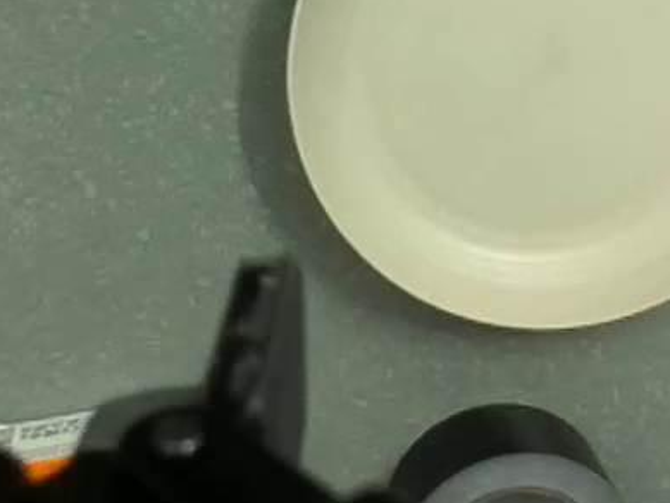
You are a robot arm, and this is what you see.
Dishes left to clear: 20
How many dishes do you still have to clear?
20 dishes
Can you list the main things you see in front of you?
Cream plate, black round object, printed label, green-grey surface
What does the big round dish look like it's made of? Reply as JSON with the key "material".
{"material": "plastic or ceramic"}
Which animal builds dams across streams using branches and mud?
Beavers build dams across streams with branches and mud.
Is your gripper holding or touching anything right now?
No, my gripper doesn't appear to be holding anything.
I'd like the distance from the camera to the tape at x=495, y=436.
621 mm
